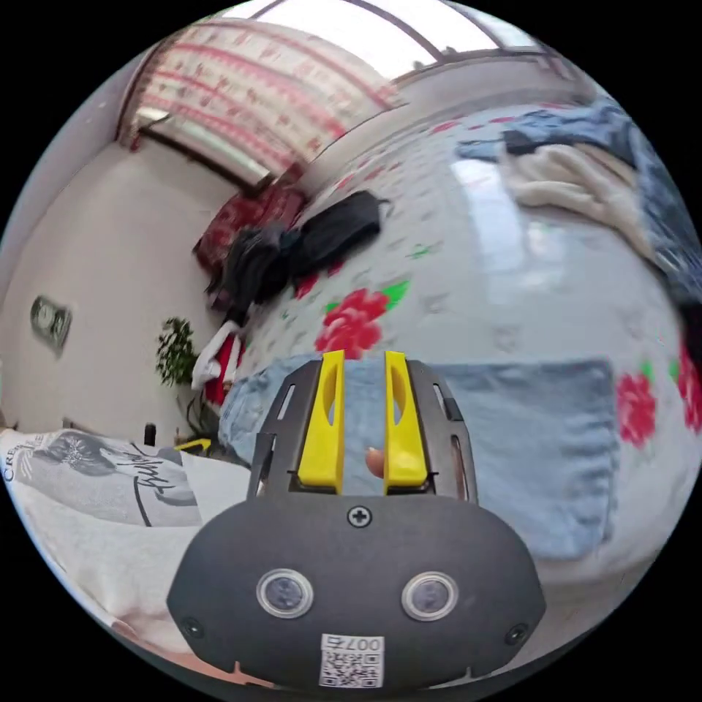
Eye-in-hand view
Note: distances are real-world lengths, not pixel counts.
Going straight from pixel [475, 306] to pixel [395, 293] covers 8.5 inches.
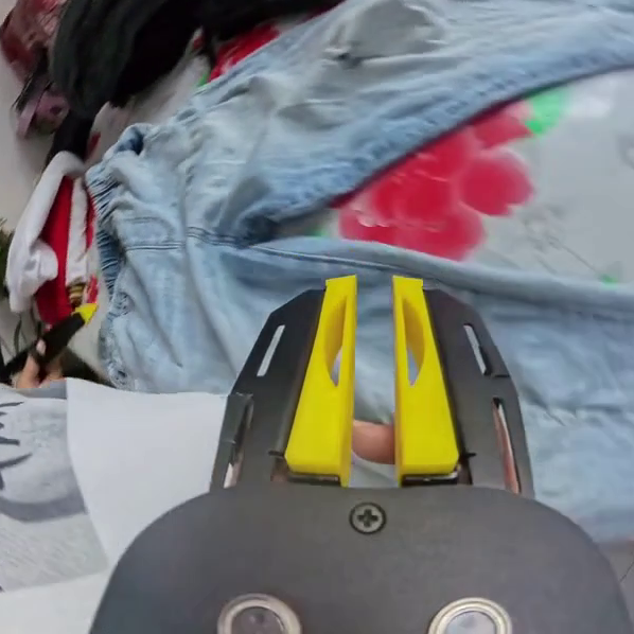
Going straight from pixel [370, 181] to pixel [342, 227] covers 2.3 inches.
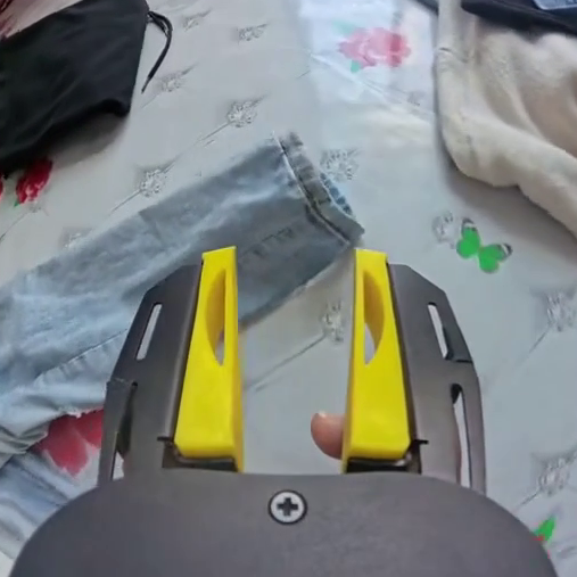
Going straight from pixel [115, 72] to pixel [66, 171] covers 7.4 inches.
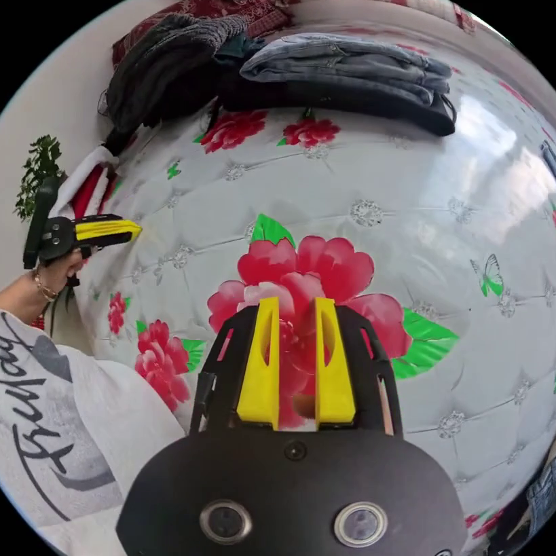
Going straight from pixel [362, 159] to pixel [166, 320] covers 17.6 inches.
